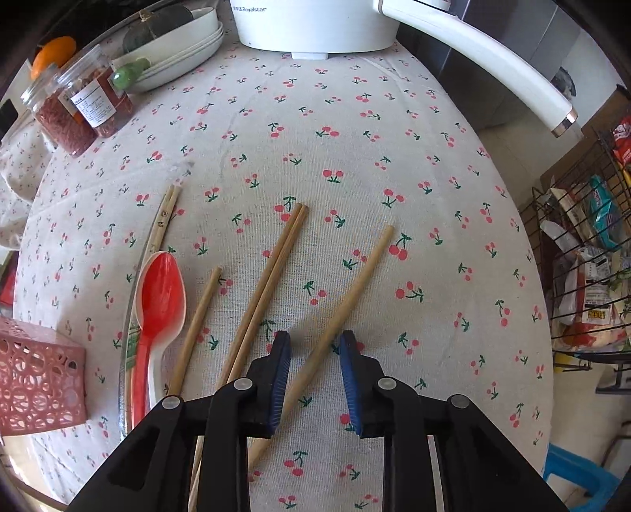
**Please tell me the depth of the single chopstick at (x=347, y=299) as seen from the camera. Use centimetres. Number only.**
13.3

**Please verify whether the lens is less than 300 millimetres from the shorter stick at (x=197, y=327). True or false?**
True

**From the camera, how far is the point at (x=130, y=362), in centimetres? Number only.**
11.3

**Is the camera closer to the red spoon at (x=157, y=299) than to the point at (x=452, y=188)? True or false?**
True

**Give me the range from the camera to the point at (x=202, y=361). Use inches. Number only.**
4.8

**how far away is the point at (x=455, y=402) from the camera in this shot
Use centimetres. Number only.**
6.0

